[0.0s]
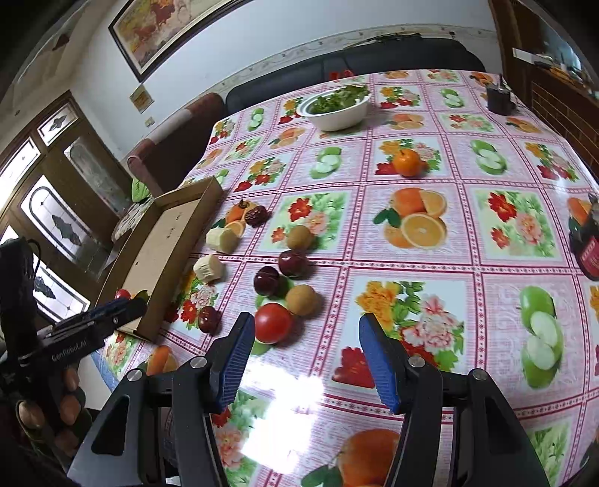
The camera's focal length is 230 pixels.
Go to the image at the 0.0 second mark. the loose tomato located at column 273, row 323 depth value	0.176m
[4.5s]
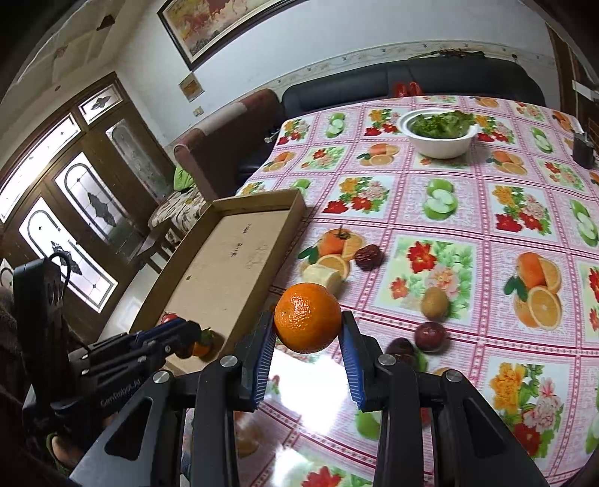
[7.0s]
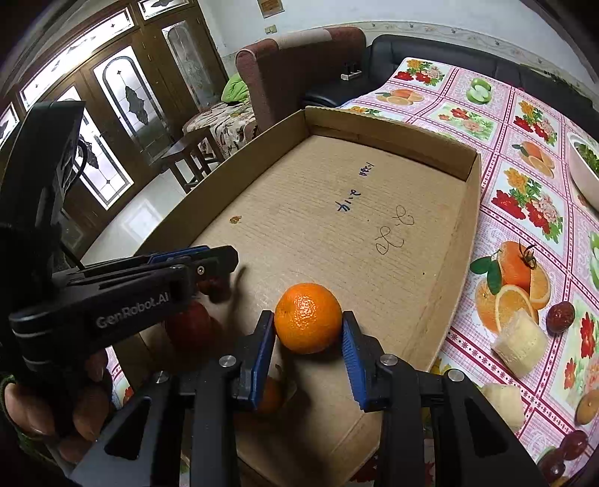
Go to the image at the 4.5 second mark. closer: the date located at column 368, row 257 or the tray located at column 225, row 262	the date
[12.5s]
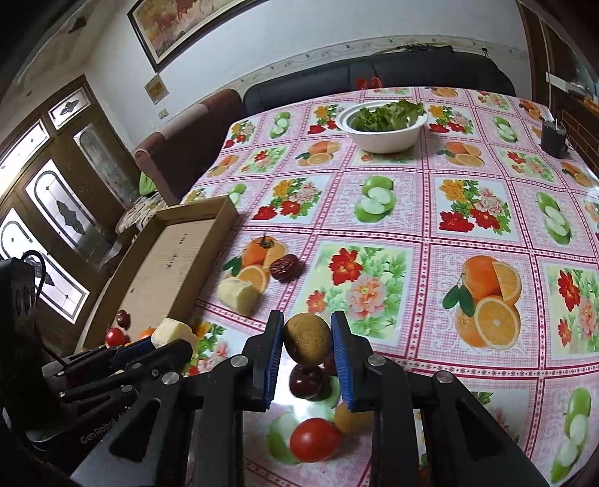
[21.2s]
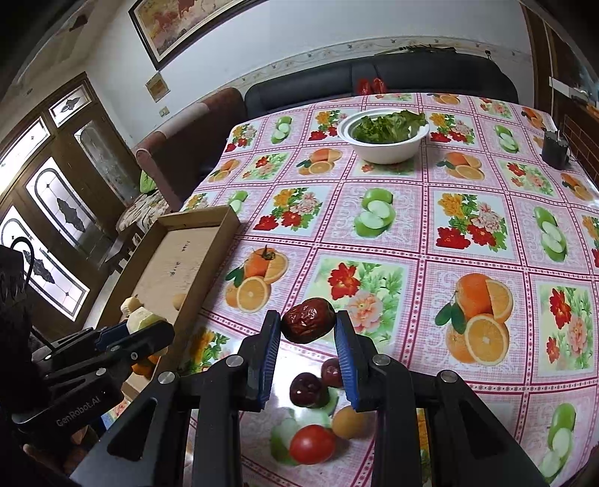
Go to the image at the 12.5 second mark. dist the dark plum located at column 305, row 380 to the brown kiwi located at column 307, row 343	0.056m
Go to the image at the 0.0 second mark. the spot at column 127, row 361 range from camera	0.233m
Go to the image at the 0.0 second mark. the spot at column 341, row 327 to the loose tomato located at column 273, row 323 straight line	0.055m
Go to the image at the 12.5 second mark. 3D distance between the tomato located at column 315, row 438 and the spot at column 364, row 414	0.035m
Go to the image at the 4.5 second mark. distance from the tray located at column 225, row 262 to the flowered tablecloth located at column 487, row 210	0.382m
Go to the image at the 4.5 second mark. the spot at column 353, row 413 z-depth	0.156m
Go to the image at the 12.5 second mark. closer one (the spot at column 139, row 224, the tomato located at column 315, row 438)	the tomato located at column 315, row 438
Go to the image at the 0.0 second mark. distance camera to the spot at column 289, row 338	0.191m
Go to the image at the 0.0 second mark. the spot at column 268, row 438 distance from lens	0.137m
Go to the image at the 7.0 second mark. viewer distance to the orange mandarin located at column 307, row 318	0.102m
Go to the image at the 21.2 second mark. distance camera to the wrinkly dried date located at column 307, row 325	0.116m
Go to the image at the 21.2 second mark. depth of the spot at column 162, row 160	1.087m
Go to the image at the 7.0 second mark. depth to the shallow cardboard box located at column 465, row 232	0.126m
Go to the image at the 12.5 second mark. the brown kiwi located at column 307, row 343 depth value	0.107m
